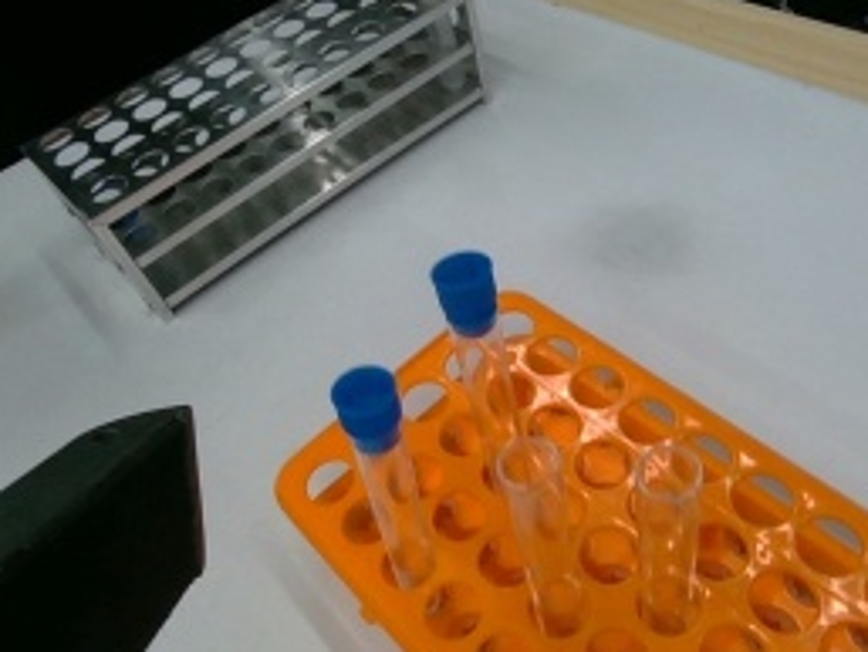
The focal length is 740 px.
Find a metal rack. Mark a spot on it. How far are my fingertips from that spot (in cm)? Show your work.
Where the fingertips would meet: at (533, 431), depth: about 11.2 cm
Metal rack: at (241, 136), depth: about 37.0 cm
Ahead = object depth - fingertip depth = 37.0 - 11.2 = 25.8 cm
Right of the fingertips: about -12.7 cm
Down from the fingertips: about -13.0 cm
Straight-line distance = sqrt(ahead^2 + right^2 + down^2) = sqrt(25.8^2 + (-12.7)^2 + (-13.0)^2) = 31.6 cm
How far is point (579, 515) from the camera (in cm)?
23.4
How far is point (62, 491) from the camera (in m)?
0.071
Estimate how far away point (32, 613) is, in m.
0.063
